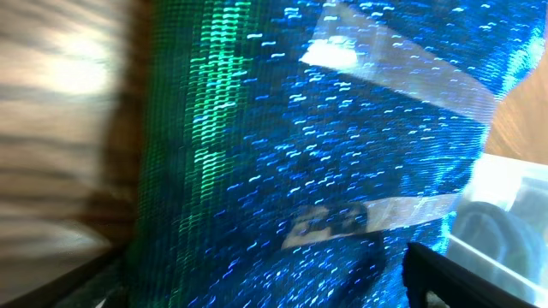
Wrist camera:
Could you tell me how far apart the point at (138, 245) and the point at (426, 273) really are?
[a] 3.4 inches
[b] 6.3 inches
=> a
Could you estimate how far the point at (478, 284) is from the camera?
[a] 1.7 inches
[b] 1.2 inches
[c] 2.5 inches
=> c
Between the point at (4, 218) and the point at (113, 20), how far is it?
[a] 1.1 inches
[b] 2.3 inches
=> b
From this vantage point, how far off is the point at (113, 20)?
[a] 1.7 inches
[b] 8.2 inches
[c] 2.8 inches
[d] 4.8 inches
=> c
What's the range from the camera to the point at (138, 245)?
[a] 3.3 inches
[b] 4.7 inches
=> a
Could you tell me how far apart the point at (478, 284) and the point at (156, 257) really are?
[a] 1.7 inches
[b] 3.3 inches
=> b
